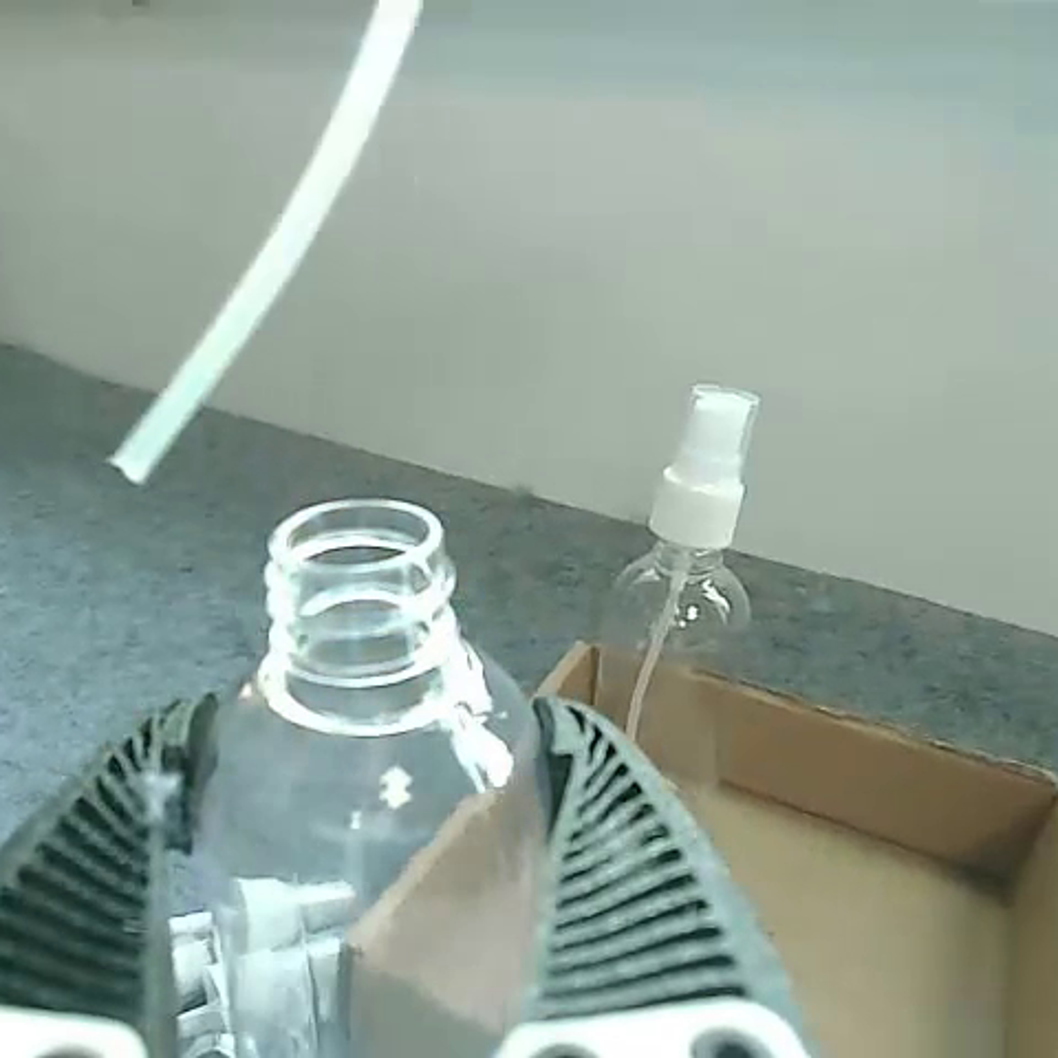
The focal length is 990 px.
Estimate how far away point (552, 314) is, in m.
0.491
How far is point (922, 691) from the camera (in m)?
0.389
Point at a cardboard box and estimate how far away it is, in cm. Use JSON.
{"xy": [911, 869], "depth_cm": 31.0}
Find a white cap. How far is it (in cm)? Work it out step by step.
Location: (699, 490)
Edge pixels: (687, 545), (726, 388)
Size in pixels = sqrt((726 - 687)^2 + (545 - 388)^2) = 162 px
Physical size: about 4.3 cm
Depth = focal length * physical size / size in pixels = 990 * 4.3 / 162 = 26.3 cm
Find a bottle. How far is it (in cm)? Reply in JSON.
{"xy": [371, 726], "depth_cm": 10.1}
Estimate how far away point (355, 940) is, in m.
0.101
